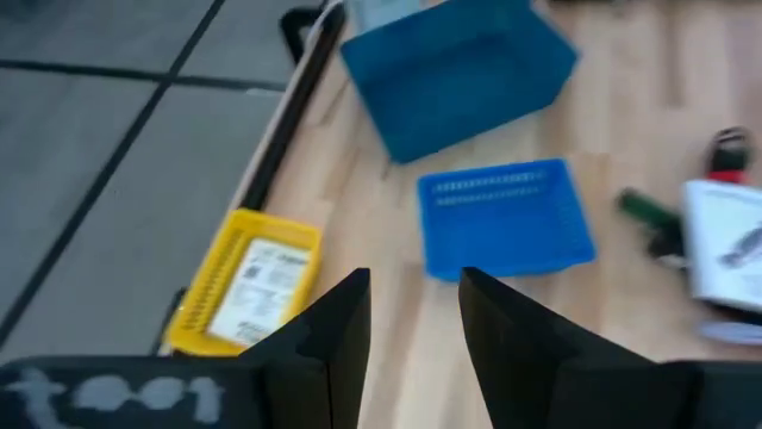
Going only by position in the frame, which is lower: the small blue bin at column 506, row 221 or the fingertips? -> The fingertips.
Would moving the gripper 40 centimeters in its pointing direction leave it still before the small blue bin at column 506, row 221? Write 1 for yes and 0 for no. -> 0
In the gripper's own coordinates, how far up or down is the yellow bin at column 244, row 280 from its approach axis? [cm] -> Down: 14.7 centimeters.
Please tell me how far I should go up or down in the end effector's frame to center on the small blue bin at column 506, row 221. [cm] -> Down: 9.5 centimeters.
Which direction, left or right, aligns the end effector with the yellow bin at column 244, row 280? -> Left.
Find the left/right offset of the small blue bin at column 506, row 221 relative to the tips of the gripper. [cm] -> Right: 12.7 centimeters.
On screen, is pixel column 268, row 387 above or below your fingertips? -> Below.
